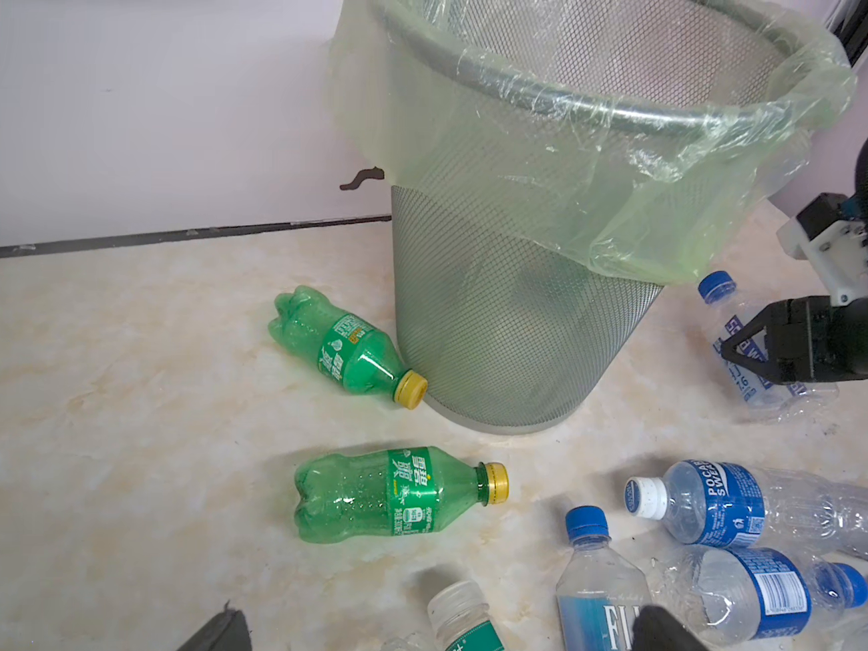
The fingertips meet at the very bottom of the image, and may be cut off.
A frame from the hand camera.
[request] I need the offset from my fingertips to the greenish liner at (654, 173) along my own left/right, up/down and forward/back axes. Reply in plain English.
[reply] 9.8 centimetres right, 7.5 centimetres up and 15.1 centimetres forward to reach the greenish liner at (654, 173).
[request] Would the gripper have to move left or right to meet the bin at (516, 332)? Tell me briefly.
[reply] Hmm, right.
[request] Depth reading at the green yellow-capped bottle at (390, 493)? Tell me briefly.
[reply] 31.8 centimetres.
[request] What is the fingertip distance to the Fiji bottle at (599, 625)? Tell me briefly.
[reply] It's 24.5 centimetres.
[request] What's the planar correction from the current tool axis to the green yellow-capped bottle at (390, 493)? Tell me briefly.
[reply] Move 2.9 centimetres left and 12.2 centimetres down.
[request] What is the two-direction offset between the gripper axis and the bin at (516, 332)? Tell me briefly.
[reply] It's 6.1 centimetres right and 2.7 centimetres down.
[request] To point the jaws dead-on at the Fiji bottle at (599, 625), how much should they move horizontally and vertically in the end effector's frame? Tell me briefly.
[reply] You'd move 10.9 centimetres right and 17.6 centimetres down.
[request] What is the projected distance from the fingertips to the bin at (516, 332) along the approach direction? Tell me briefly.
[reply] Around 23.8 centimetres to go.
